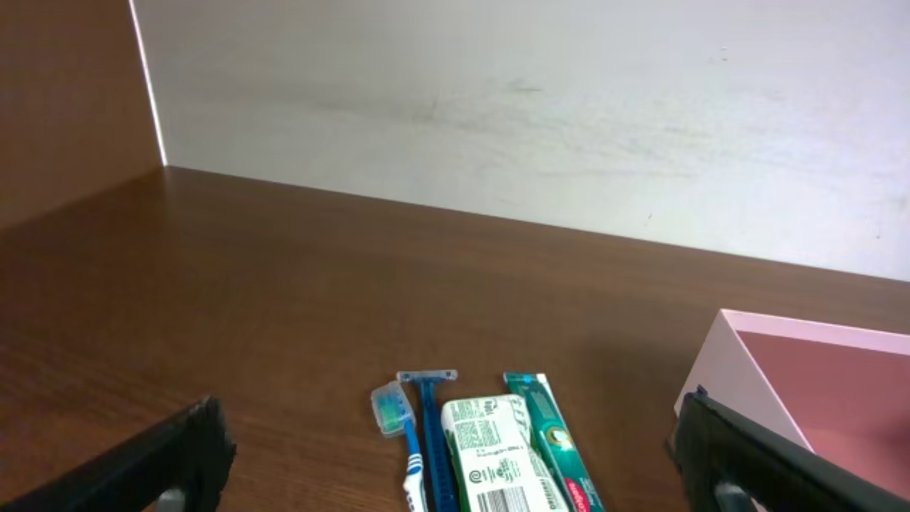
Tool tip moves 30 centimetres along its heading. Still short of the blue razor at <424, 379> afterwards? Answer: no
to point at the green toothpaste box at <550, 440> how must the gripper move in left right and up down
(in cm) Answer: right 6.2 centimetres, then down 16.2 centimetres
Euclidean distance, fingertips → the toothbrush at <393, 411>? (in cm) Answer: 23.1 centimetres
How far left/right must the TCP travel to sit in line with the blue razor at <424, 379>? (in cm) Answer: left 2.2 centimetres
Along the approach direction, how far is the green toothpaste box past the fingertips? (in cm) Answer: 14.3 centimetres
